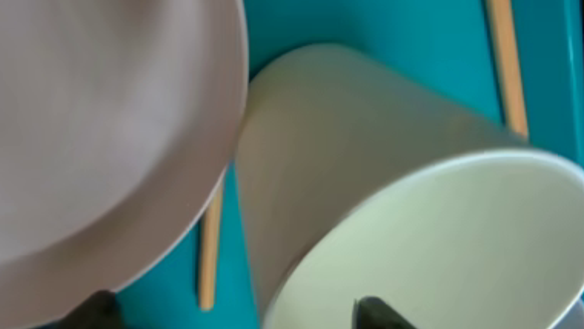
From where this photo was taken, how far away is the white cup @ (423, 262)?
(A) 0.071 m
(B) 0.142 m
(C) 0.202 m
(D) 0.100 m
B
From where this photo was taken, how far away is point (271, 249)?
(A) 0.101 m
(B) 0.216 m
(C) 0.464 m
A
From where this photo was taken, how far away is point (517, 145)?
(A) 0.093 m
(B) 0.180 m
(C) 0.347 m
A
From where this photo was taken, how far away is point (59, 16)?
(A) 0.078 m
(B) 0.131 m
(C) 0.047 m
B
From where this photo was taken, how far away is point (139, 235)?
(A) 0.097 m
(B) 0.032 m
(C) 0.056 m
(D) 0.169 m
D
